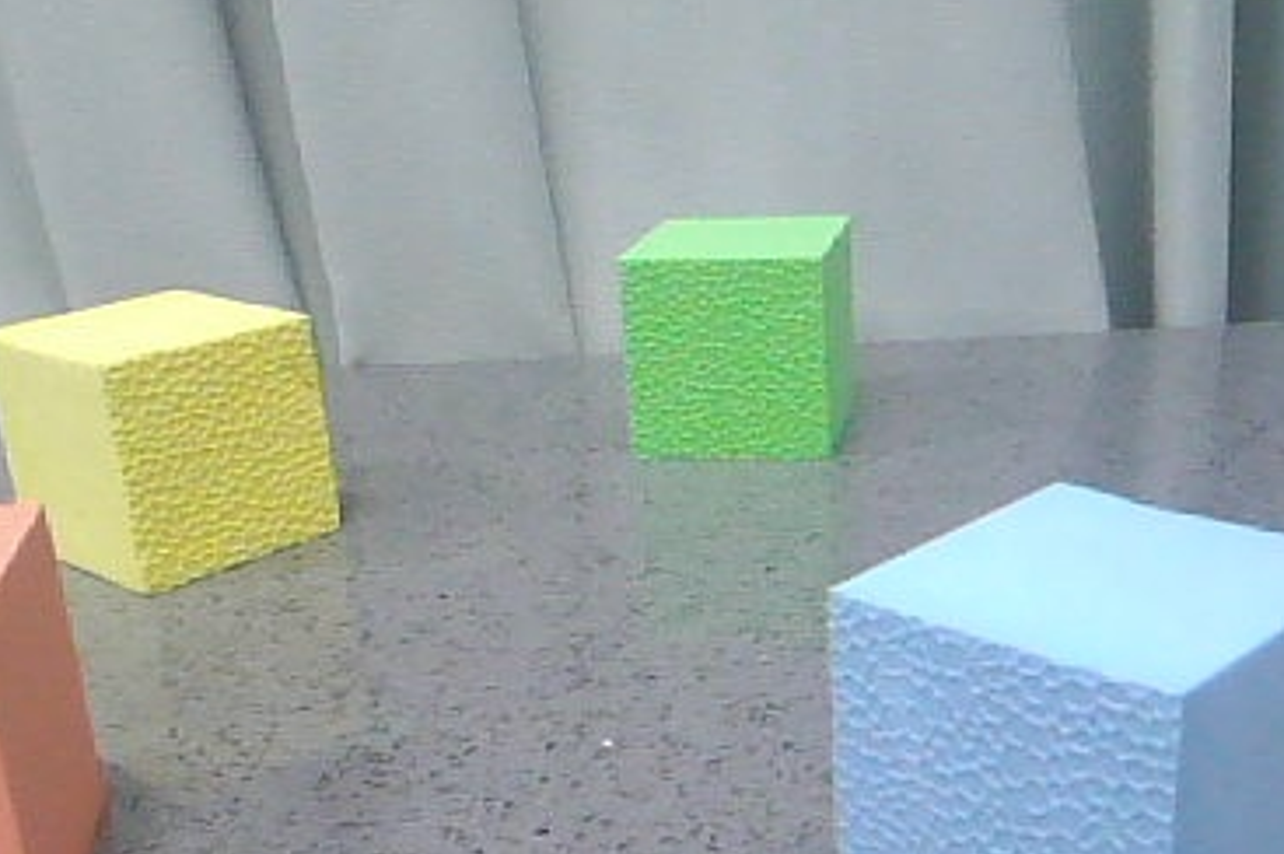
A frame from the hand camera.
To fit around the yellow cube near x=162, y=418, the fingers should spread 8 centimetres.
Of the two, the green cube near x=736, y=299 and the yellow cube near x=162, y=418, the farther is the green cube.
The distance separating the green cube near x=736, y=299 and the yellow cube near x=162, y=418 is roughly 16 centimetres.
